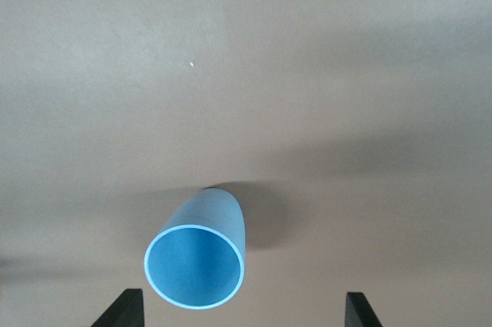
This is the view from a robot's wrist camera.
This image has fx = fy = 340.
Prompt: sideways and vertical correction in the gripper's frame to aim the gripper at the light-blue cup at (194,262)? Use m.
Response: left by 0.059 metres, down by 0.029 metres

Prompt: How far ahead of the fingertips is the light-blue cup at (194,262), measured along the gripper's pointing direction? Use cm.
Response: approx. 16.2 centimetres

